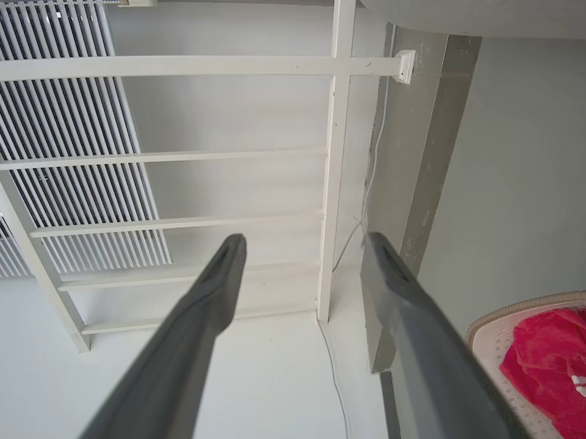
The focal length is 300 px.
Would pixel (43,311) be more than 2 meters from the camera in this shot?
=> nope
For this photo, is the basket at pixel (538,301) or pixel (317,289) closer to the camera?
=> The basket at pixel (538,301) is closest.
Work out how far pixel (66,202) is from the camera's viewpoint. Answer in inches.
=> Estimated at 32.6 inches.
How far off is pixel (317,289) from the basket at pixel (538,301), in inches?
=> Approximately 33.2 inches.
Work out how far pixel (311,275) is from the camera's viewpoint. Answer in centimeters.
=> I'd say 115.4 centimeters.
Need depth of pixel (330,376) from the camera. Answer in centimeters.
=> Around 109.0 centimeters.
